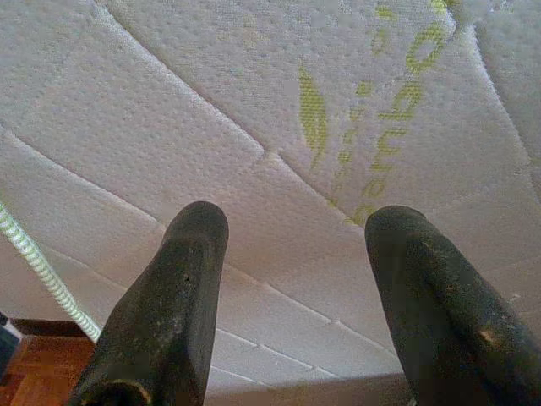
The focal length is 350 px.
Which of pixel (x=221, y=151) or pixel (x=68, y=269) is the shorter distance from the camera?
pixel (x=221, y=151)
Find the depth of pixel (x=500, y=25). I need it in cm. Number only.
12.9
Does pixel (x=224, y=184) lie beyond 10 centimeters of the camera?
yes
